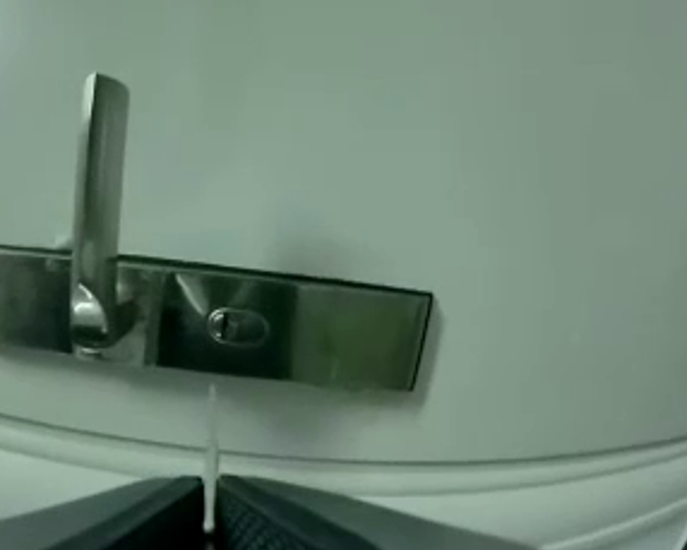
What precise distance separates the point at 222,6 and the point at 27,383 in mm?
284

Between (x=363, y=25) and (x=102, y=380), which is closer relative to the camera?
(x=102, y=380)

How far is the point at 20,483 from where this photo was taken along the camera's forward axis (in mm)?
163

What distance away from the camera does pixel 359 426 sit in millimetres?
249

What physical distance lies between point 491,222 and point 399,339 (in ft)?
0.34

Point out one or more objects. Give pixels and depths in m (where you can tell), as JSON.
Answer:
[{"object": "key", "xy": [210, 457]}, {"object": "lock plate", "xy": [330, 337], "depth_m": 0.225}]

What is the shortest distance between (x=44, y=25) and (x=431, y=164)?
0.27m

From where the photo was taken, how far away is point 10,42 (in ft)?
0.49

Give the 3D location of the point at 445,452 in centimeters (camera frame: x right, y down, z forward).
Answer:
(8.5, 13.4, 27.6)

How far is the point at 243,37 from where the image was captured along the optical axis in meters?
0.20

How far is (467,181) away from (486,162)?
0.072 ft

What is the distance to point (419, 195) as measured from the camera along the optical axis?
0.802ft

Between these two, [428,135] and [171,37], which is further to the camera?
[428,135]

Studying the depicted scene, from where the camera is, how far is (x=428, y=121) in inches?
9.56

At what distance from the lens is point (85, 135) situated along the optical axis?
0.404 ft

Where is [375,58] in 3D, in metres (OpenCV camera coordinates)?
(0.028, -0.139, 0.229)

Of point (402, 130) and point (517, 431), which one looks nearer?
point (402, 130)

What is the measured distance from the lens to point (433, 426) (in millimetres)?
269
